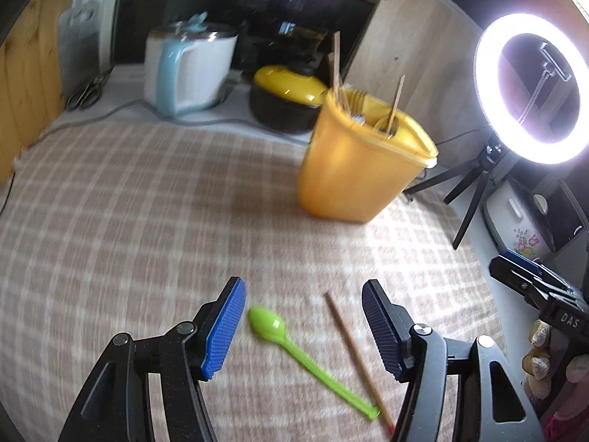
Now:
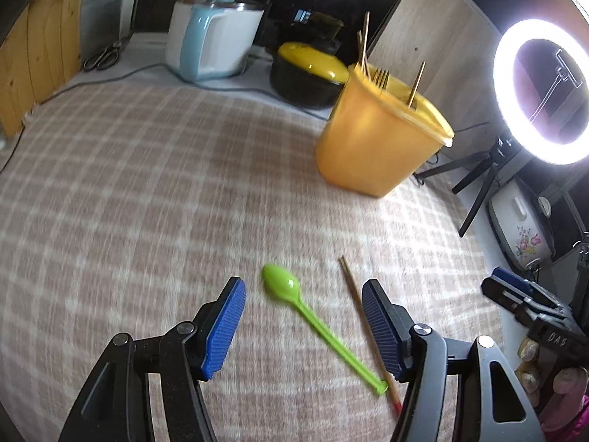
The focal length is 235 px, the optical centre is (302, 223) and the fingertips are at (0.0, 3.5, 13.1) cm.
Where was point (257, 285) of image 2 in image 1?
[244, 327]
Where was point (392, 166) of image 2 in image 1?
[374, 193]
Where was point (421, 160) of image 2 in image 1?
[405, 183]
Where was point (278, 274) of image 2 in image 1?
[264, 316]
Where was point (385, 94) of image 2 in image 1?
[358, 125]
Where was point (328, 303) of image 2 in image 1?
[314, 338]
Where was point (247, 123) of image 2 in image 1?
[226, 159]
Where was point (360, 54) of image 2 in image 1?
[332, 80]
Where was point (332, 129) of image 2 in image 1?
[309, 162]
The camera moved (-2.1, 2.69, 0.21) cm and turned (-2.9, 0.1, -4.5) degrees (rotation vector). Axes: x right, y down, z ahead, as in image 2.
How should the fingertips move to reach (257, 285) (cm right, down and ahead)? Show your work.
In image 1: (244, 327)
Lens distortion: too large to triangulate
Estimated depth ≈ 19.7 cm
Right of the camera ≈ -3.9 cm
Down from the camera ≈ 5.4 cm
Offset = (right, down, depth) − fingertips = (-3.9, 5.4, 19.7) − (0.0, 3.5, 13.1) = (-3.9, 1.9, 6.6) cm
Would closing now pinch that exact spot? no
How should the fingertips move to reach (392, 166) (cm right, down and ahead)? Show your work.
In image 1: (374, 193)
Lens distortion: too large to triangulate
Estimated depth ≈ 26.5 cm
Right of the camera ≈ 11.0 cm
Down from the camera ≈ -6.9 cm
Offset = (right, down, depth) − fingertips = (11.0, -6.9, 26.5) − (0.0, 3.5, 13.1) = (11.0, -10.4, 13.4) cm
Would closing now pinch that exact spot? no
